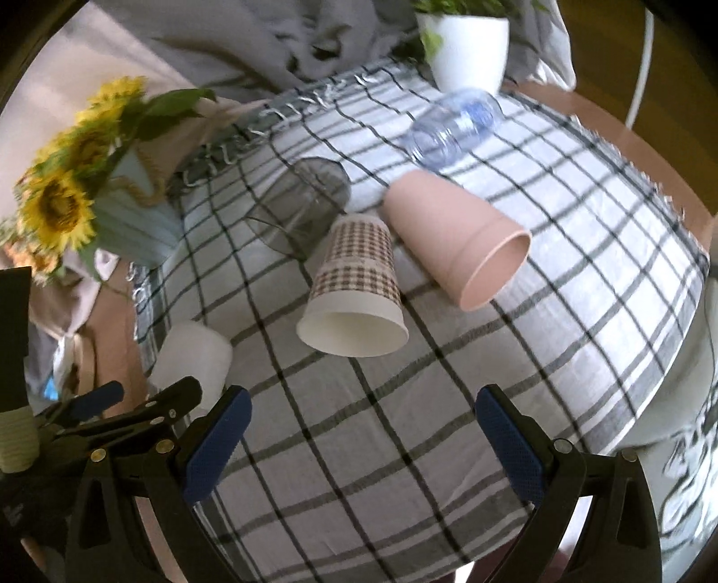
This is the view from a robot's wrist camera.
I need the actual distance from the patterned paper cup at x=354, y=292 to the pink cup at x=457, y=242, not the on-screen one. Roughly is fine.
Answer:
7 cm.
Point x=508, y=116 or the patterned paper cup at x=354, y=292, which one's closer?
Answer:
The patterned paper cup at x=354, y=292.
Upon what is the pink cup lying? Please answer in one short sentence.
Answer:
The pink cup is lying on a checked cloth.
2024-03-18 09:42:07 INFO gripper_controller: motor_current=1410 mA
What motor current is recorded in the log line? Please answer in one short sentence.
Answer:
The recorded motor current is 1410 mA.
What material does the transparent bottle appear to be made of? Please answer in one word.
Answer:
Plastic
Tell me how far into the scene the pink cup at x=457, y=242 sits, measured from the camera. Roughly is fine.
Answer:
16 cm.
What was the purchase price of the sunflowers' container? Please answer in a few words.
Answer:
The photo cannot tell.
